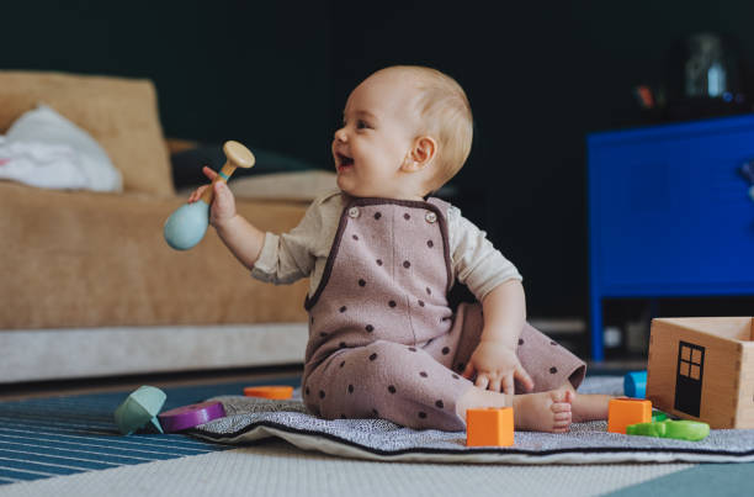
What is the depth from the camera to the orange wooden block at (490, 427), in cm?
81.1
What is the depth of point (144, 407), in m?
0.97
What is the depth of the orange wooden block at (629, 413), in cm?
92.9
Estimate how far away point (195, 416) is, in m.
1.01
